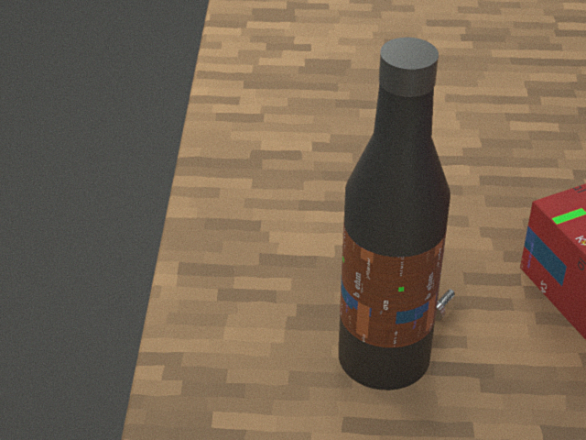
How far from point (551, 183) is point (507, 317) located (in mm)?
152

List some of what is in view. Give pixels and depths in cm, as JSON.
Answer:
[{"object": "bottle", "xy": [395, 228], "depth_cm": 61.6}]

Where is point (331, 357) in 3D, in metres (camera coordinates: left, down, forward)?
(-0.025, 0.089, 0.726)

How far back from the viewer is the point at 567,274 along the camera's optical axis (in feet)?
2.412

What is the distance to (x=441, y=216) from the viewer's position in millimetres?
625

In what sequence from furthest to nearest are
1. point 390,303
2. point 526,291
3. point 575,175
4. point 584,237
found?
point 575,175, point 526,291, point 584,237, point 390,303

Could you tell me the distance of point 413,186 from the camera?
60.7 centimetres

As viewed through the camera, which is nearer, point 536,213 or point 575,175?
point 536,213

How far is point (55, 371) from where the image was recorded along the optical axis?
1828 millimetres

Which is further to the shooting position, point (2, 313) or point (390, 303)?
point (2, 313)

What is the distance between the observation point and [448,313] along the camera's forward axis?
75.6 centimetres

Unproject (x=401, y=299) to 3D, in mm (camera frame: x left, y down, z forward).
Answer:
(-63, 46, 653)

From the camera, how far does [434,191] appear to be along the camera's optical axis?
61.5 cm

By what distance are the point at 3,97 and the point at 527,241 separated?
183.9 centimetres

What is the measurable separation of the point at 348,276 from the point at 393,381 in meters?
0.084

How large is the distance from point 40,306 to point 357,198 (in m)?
1.408

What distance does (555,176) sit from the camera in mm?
867

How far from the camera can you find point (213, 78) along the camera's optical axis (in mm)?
967
